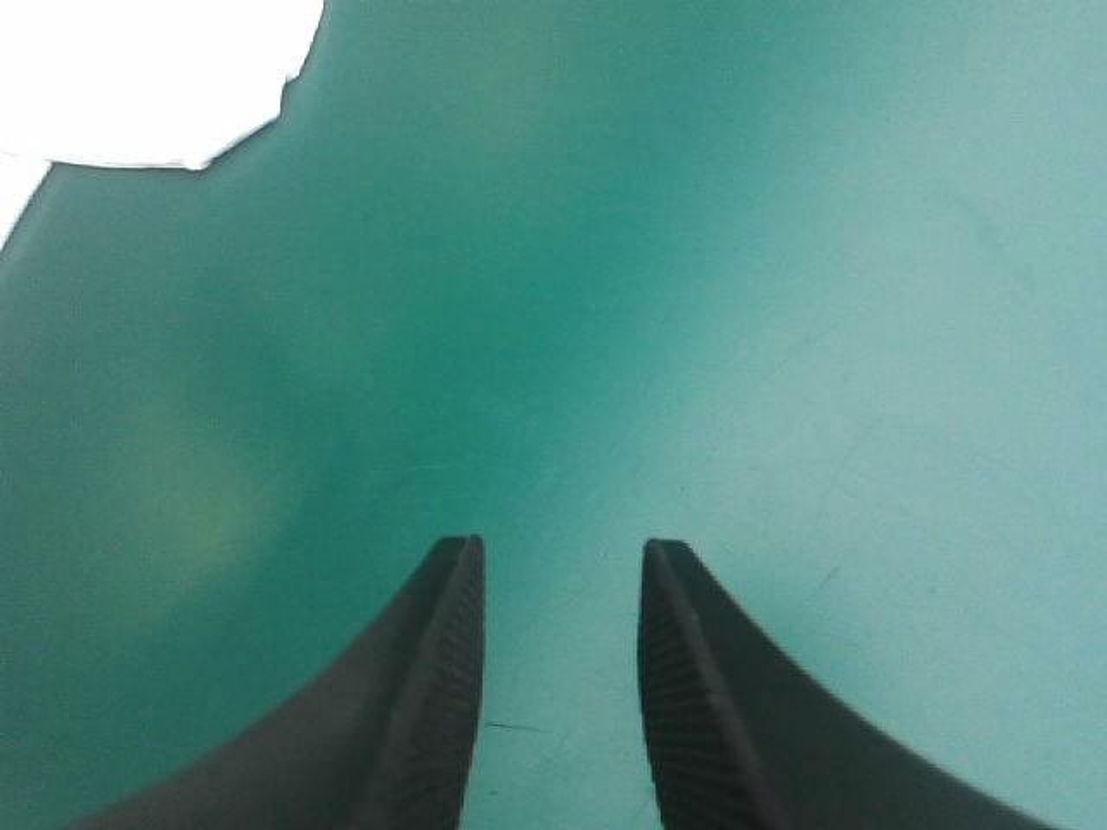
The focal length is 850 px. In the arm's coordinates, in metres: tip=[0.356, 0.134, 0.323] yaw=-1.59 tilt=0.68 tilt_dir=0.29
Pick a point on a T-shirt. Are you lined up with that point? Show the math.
T-shirt: pixel (140, 71)
Going straight down, the gripper lands at: (689, 619)
Gap right in the image ~ -0.281 m
Gap up in the image ~ 0.276 m
Image right, in the arm's axes = (cos(yaw), sin(yaw)) = (cos(-1.59), sin(-1.59)) = (-0.019, -1.000)
Image up, in the arm's axes = (-sin(yaw), cos(yaw)) = (1.000, -0.019)
Move = gap right * image right + gap up * image up = -0.281 * (-0.019, -1.000) + 0.276 * (1.000, -0.019) = (0.281, 0.276) m
New position = tip + move = (0.356, 0.134) + (0.281, 0.276) = (0.637, 0.410) m
Distance to move = sqrt(0.281**2 + 0.276**2) = 0.394 m
Lined up (within 0.02 m)? 0.394 >= 0.02, so no
